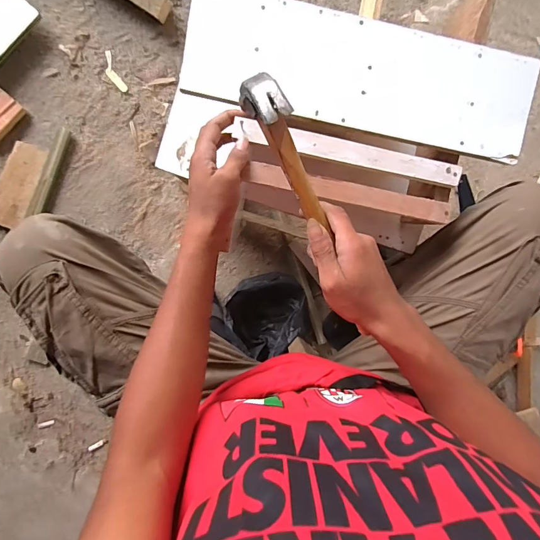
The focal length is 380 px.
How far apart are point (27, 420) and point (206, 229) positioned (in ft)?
2.235

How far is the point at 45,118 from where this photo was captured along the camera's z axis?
802mm

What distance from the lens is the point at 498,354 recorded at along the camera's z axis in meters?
0.472

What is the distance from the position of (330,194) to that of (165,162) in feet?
0.939

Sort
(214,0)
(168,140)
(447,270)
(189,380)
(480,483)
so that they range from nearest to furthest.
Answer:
(480,483) < (189,380) < (214,0) < (447,270) < (168,140)

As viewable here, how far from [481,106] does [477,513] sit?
1.393 ft

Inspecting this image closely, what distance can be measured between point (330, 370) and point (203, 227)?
0.230m

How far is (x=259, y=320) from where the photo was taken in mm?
841

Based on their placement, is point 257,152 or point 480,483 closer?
point 480,483

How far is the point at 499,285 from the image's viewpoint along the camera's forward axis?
441mm

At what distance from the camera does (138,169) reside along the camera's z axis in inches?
32.46

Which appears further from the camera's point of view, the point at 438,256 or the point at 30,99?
the point at 30,99

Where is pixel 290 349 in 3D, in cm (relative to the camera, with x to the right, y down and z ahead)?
(4.4, 16.0, 75.4)

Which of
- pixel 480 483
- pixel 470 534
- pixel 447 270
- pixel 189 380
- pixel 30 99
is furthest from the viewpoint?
pixel 30 99

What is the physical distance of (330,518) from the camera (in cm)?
20.8

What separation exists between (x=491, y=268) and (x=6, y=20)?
3.119ft

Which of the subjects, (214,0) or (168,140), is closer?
(214,0)

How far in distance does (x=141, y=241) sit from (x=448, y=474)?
733 millimetres

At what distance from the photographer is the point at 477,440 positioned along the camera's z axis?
13.72 inches

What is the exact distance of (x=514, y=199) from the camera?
445mm

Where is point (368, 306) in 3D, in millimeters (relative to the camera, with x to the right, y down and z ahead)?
(96, 36, 361)

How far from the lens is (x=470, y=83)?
443 millimetres

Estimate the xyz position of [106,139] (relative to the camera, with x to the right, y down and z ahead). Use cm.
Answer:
(-33.5, -26.7, 81.3)
